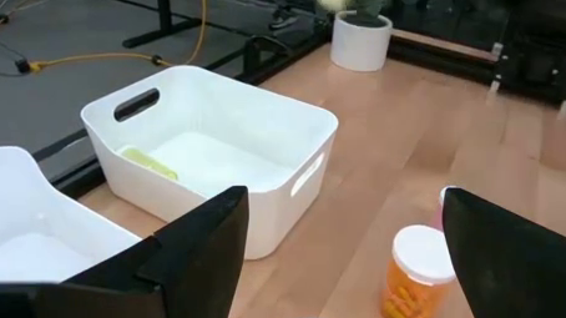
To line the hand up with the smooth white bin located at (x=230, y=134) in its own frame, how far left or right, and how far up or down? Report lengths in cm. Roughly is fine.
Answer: The in-plane displacement from the gripper axis to the smooth white bin located at (x=230, y=134) amounts to 10 centimetres left and 9 centimetres down.
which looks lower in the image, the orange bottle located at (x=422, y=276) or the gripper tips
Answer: In the image, the orange bottle located at (x=422, y=276) appears lower than the gripper tips.
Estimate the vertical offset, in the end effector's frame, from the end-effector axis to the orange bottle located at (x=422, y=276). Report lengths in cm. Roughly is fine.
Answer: The up/down offset of the orange bottle located at (x=422, y=276) from the tool axis, in the gripper's frame, is 11 centimetres down.
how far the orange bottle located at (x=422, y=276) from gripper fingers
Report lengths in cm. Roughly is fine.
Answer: The orange bottle located at (x=422, y=276) is located 16 centimetres from the end effector's fingertips.
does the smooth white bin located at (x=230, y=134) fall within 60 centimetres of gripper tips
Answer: yes
